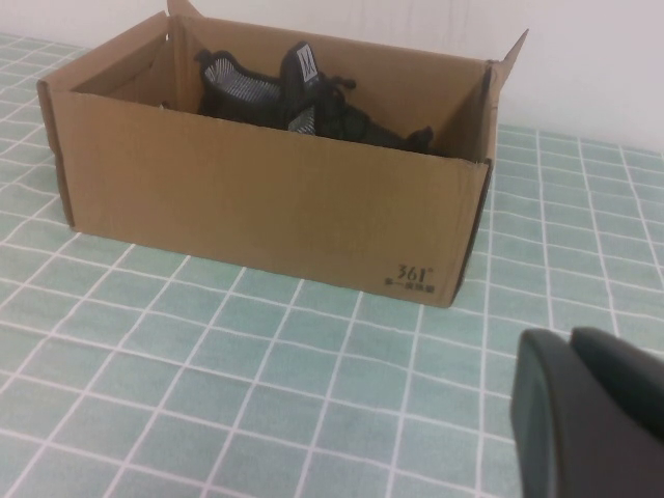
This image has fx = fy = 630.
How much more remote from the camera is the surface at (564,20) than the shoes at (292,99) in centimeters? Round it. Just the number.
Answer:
13
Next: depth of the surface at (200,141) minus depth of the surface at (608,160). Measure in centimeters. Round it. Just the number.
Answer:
-27
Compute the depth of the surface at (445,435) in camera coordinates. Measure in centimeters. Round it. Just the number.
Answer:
38
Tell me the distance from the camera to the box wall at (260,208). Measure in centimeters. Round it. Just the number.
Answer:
46
